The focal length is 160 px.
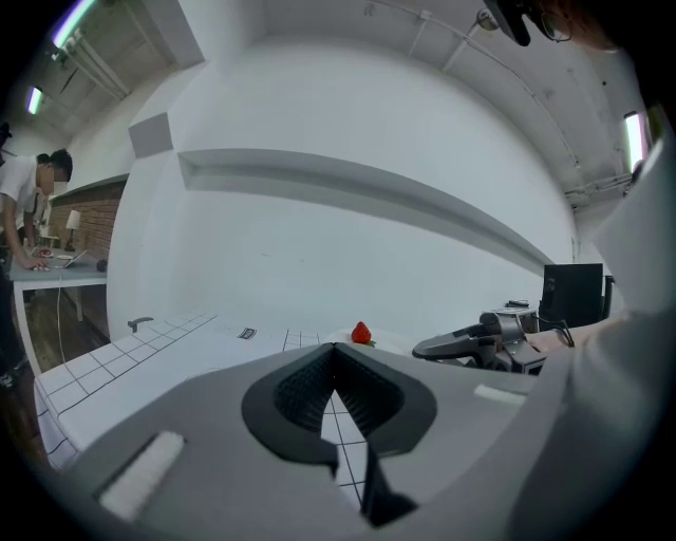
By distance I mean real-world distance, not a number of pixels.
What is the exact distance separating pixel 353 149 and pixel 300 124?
26.9cm

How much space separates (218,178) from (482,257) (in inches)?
65.27

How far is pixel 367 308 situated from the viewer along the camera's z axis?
74.4 centimetres

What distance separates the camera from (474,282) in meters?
0.853

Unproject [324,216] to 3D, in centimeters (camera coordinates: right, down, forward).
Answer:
(-6.5, -24.8, 71.9)

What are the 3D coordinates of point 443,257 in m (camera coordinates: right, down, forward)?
(0.593, -0.068, 0.811)

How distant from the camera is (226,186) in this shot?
0.650 m

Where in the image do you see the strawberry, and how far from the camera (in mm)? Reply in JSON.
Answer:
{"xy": [361, 334], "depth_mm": 252}

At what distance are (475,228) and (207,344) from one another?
147.2cm

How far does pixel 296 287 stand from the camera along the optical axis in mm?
698

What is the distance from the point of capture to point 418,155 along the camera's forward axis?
621mm

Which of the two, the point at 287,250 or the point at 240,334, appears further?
the point at 287,250

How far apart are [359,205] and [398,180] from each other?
217mm

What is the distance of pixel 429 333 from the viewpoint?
79.8 centimetres

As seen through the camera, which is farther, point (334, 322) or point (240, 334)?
point (334, 322)

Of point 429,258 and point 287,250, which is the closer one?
point 287,250

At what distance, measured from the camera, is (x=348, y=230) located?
2.407 ft

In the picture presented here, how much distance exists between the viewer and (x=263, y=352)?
0.413 m
